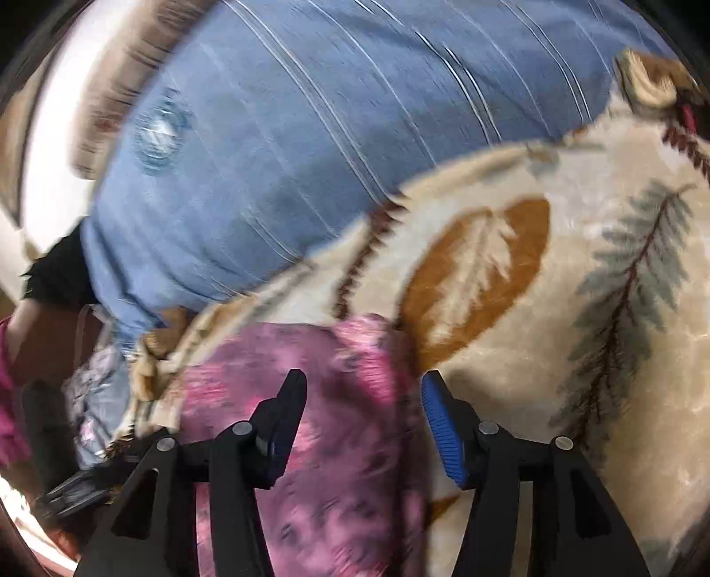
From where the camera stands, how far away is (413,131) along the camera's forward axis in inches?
9.52

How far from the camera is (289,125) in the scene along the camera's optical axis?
257 mm

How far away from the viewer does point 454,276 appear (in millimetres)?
181

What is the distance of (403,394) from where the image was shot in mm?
132

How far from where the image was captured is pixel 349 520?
0.082 metres

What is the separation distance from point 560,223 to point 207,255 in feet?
1.448

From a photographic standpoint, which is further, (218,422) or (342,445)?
(218,422)

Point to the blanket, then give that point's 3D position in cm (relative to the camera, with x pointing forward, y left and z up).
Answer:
[577, 311], at (10.9, -11.4, -0.5)

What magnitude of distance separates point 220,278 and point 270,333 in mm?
283

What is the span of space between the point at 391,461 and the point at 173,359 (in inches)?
18.51

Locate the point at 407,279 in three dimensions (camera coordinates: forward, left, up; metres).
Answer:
(0.209, -0.037, 0.018)

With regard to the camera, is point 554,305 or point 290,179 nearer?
point 554,305

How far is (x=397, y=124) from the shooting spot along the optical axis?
0.789 feet

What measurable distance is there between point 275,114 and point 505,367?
13.07 inches

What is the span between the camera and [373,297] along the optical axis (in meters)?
0.222

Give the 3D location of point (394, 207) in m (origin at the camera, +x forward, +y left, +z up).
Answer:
(0.292, -0.039, 0.107)

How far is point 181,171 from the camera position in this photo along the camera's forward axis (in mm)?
306
